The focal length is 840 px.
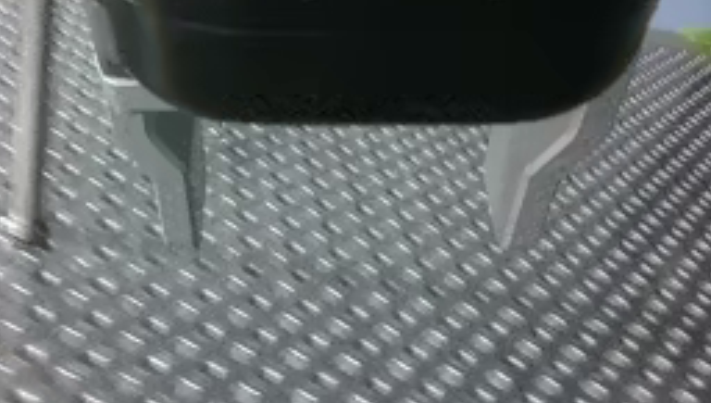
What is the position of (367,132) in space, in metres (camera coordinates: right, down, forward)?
(0.007, -0.040, 0.488)

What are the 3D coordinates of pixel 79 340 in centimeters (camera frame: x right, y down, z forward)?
(-9.5, 4.8, 28.4)

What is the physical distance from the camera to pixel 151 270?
325mm

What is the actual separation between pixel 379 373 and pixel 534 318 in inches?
3.52

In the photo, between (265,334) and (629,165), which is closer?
(265,334)

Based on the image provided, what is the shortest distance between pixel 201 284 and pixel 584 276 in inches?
7.41

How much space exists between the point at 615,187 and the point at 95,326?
0.331 m

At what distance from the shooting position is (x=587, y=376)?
345 millimetres

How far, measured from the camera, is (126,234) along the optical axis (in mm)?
341

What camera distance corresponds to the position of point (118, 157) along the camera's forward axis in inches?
15.52

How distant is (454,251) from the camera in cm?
39.8

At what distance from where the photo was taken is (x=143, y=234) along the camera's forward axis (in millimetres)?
344

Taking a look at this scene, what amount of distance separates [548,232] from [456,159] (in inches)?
2.89

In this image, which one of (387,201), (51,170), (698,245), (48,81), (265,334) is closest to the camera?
(48,81)

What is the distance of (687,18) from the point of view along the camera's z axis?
0.943 m

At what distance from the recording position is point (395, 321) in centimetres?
34.1

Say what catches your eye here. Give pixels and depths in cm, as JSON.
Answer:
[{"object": "upright post", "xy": [34, 37], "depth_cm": 28.2}]

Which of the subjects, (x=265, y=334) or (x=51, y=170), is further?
(x=51, y=170)
